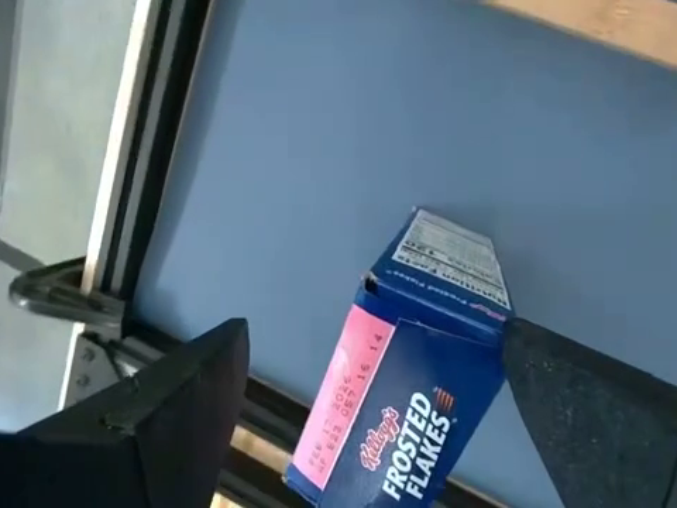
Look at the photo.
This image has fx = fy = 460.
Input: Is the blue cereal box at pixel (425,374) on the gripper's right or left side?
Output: From what I can see, right.
